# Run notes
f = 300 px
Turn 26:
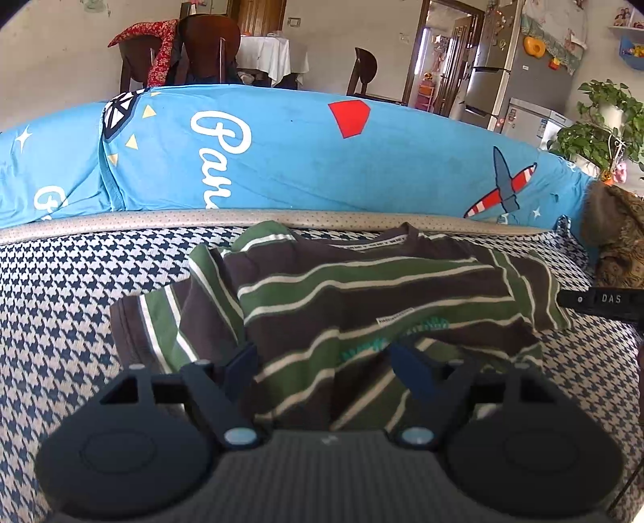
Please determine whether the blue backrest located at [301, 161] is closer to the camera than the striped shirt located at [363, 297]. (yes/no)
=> no
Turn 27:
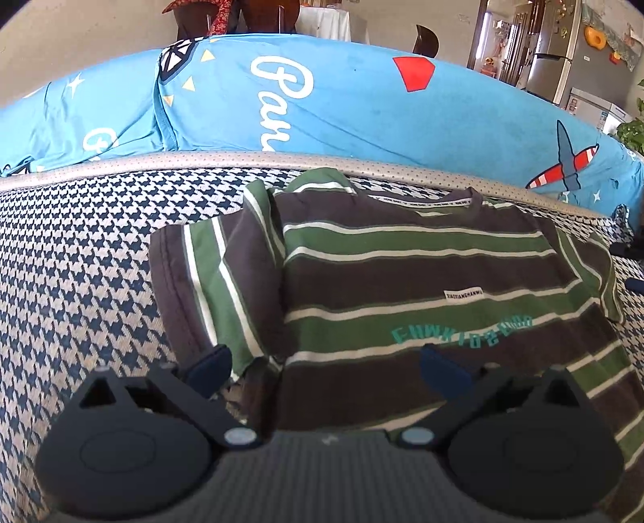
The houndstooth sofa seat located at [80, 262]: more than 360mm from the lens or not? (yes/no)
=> no
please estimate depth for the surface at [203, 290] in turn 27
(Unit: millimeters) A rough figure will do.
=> 214mm
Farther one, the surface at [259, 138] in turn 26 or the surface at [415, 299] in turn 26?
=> the surface at [259, 138] in turn 26
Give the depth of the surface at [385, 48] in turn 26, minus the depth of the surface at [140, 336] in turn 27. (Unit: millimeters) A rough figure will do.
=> 2741mm
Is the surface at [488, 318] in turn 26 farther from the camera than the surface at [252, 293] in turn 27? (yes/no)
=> yes
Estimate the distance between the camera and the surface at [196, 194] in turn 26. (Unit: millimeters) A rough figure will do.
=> 363mm
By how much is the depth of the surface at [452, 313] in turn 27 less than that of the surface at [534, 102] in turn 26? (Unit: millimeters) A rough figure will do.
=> 1191mm
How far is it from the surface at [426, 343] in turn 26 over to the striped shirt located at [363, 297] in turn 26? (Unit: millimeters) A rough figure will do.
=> 82mm
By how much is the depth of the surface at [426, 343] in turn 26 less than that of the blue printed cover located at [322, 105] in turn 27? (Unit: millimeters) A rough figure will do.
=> 98mm
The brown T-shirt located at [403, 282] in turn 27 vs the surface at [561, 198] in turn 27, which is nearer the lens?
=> the brown T-shirt located at [403, 282] in turn 27
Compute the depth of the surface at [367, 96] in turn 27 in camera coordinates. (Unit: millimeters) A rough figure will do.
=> 332mm
